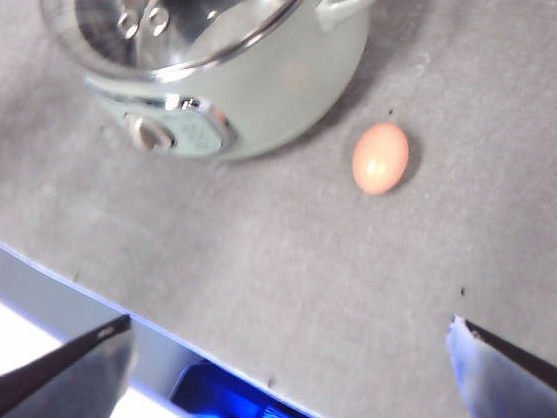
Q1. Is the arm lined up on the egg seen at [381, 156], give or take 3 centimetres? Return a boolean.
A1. False

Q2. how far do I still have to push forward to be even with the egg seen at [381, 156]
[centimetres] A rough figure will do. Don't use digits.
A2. Twenty-three centimetres

